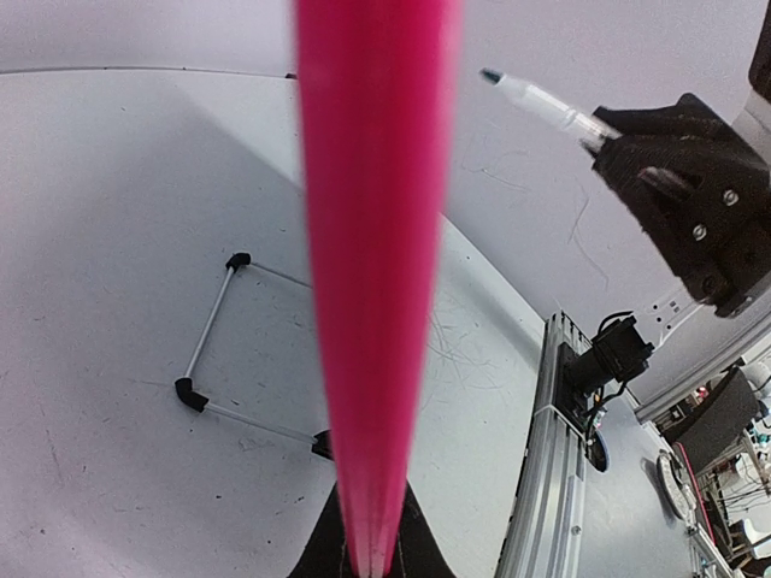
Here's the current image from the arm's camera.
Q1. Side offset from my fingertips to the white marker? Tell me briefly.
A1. My estimate is 44 millimetres right.

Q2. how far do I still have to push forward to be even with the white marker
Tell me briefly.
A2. Roughly 57 millimetres ahead of the tips.

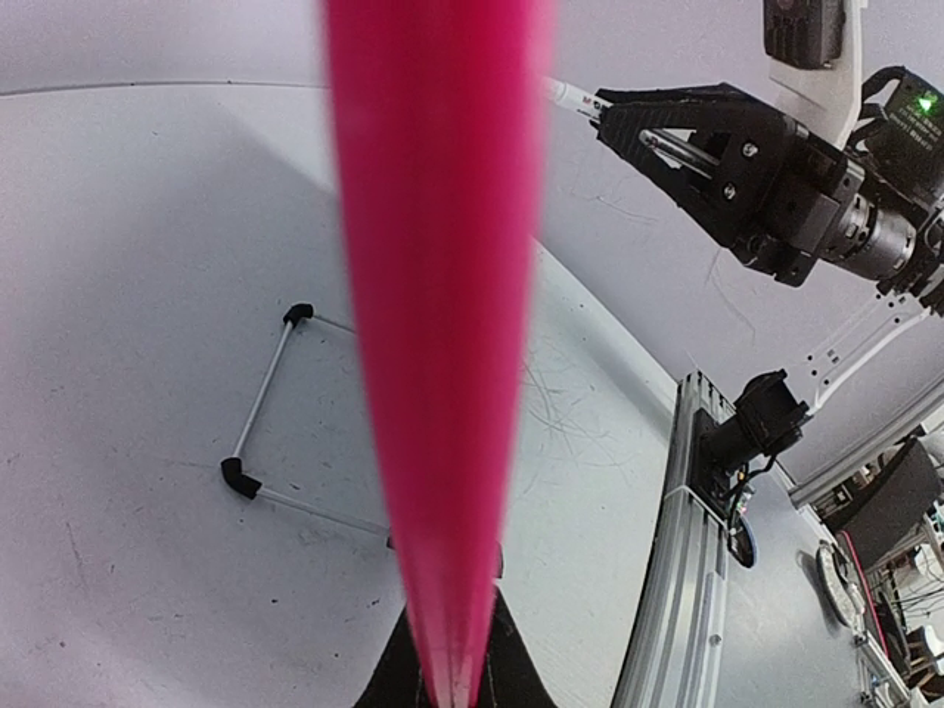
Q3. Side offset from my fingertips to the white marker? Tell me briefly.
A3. My estimate is 41 millimetres right.

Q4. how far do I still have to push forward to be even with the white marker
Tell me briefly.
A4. Roughly 138 millimetres ahead of the tips.

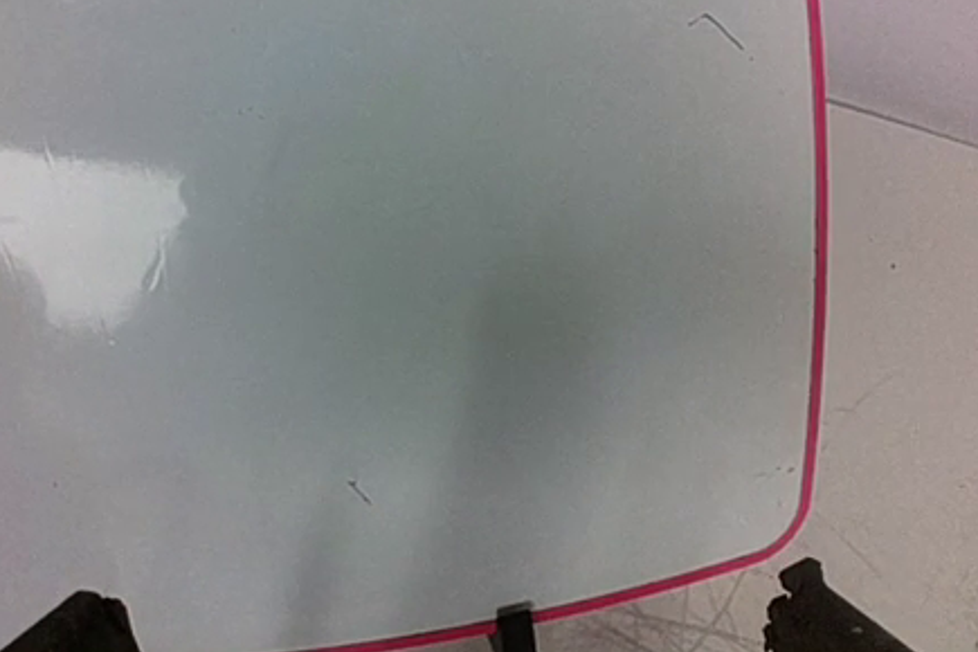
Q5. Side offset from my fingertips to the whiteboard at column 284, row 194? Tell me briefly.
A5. My estimate is 50 millimetres left.

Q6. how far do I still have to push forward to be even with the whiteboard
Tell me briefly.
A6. Roughly 149 millimetres ahead of the tips.

